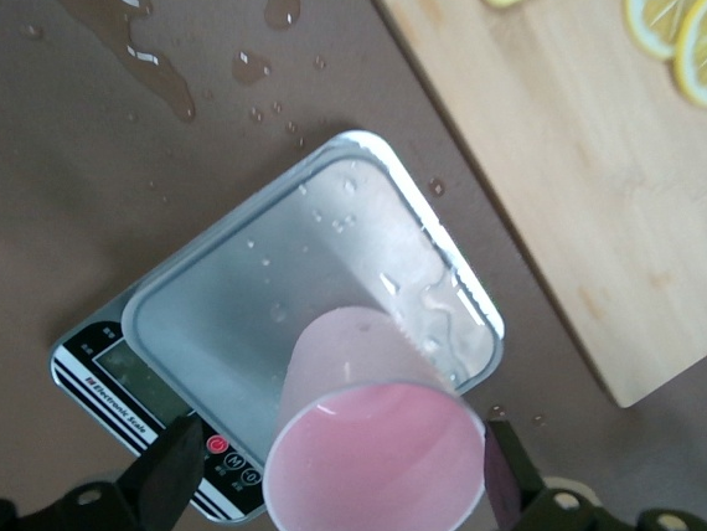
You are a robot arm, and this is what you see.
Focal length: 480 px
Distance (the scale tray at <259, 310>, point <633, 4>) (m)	0.23
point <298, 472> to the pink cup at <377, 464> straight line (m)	0.04
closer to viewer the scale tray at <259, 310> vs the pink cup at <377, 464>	pink cup
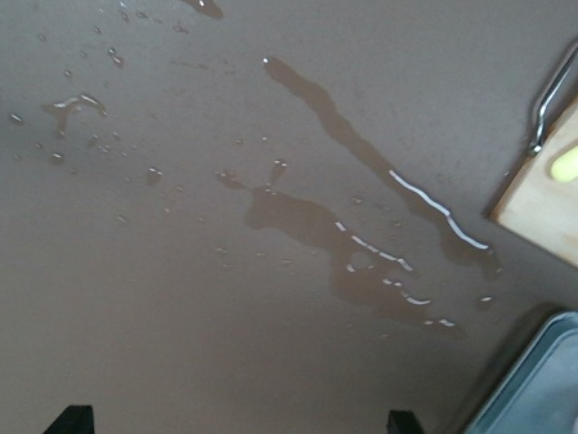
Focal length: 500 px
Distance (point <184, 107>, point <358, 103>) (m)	0.14
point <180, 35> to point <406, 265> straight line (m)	0.26
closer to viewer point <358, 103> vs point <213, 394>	point <358, 103>
